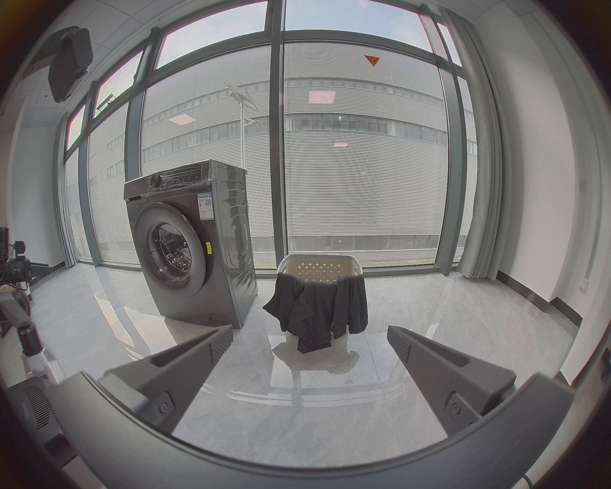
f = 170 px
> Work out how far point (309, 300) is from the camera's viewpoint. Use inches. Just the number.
25.9
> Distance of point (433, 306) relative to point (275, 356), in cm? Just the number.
101.1
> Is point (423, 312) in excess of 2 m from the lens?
no
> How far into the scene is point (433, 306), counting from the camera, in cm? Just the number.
88.4
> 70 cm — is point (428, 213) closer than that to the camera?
no
